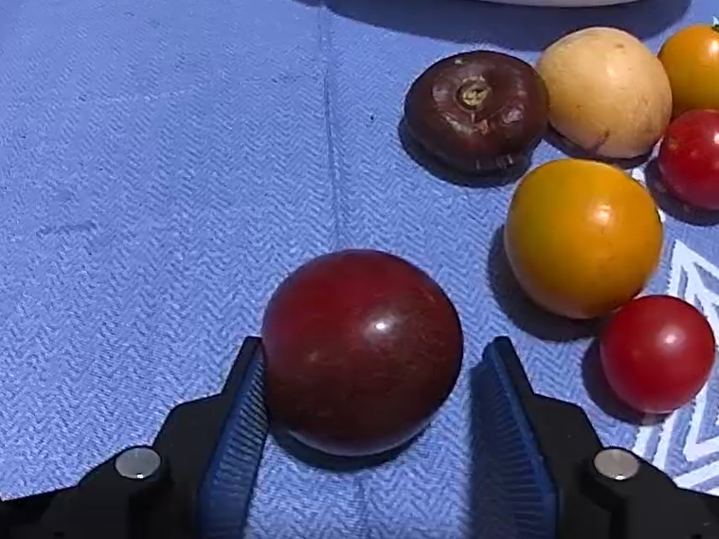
[request] Moving the pale round fruit seen at (607, 83) away from the photo's centre by pulling: which side is the puller on, left or right?
[reply] right
[request] Which side, right or left, should the arm veer to deliberately nudge the pale round fruit seen at (607, 83)?
[reply] right
[request] If the robot turned its wrist camera as little as possible so that the dark brown fruit seen at (476, 109) ended up dead centre, would it turn left or right?
[reply] right
[request] If the small red tomato seen at (659, 340) got shoved away from the dark brown fruit seen at (476, 109), would it move to the right from the camera's view?
[reply] yes
[request] Sorting the dark brown fruit seen at (476, 109) and the small red tomato seen at (659, 340) by pixel row counted from the top, largest first, which ends up first in the list: the dark brown fruit seen at (476, 109) or the small red tomato seen at (659, 340)?
[reply] the small red tomato
